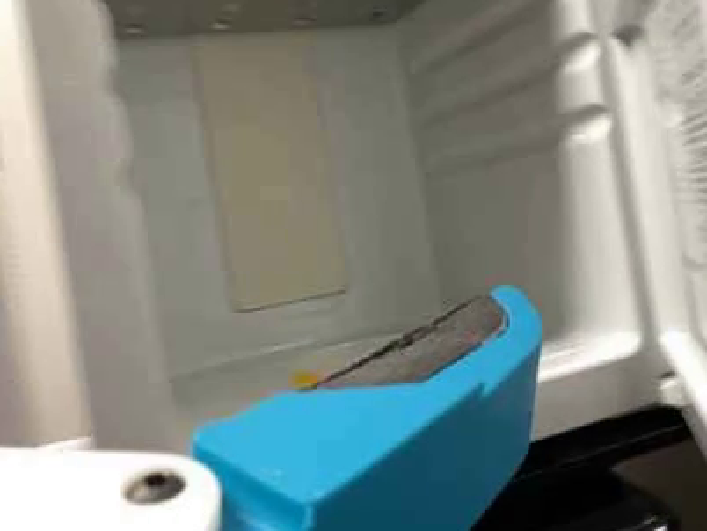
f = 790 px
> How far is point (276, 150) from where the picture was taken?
About 0.656 meters.
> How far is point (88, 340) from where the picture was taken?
About 0.378 meters.
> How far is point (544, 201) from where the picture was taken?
About 0.513 meters.
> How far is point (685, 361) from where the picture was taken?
About 0.388 meters.
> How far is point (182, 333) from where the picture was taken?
About 0.651 meters.
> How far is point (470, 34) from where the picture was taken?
About 0.544 meters.
